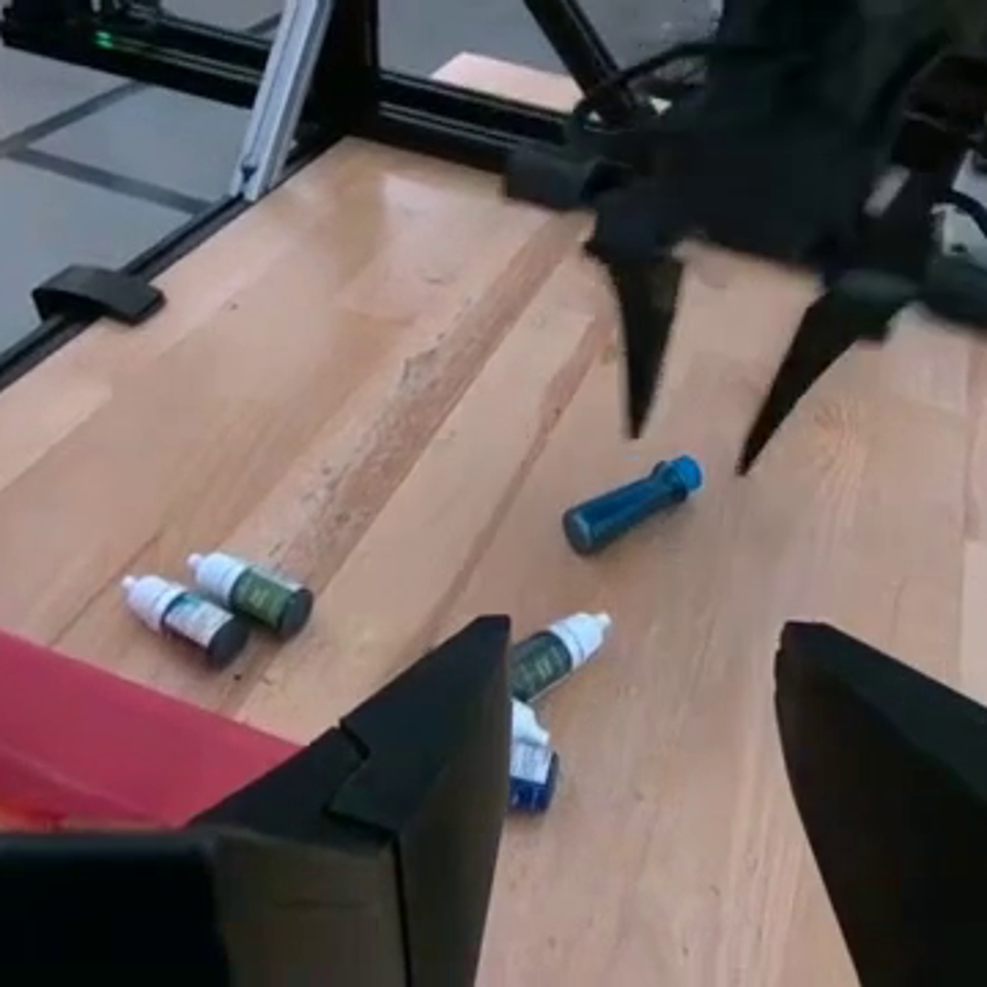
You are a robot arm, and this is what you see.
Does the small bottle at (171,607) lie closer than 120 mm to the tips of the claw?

No

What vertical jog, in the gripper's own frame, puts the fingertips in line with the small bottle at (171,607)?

Down: 84 mm

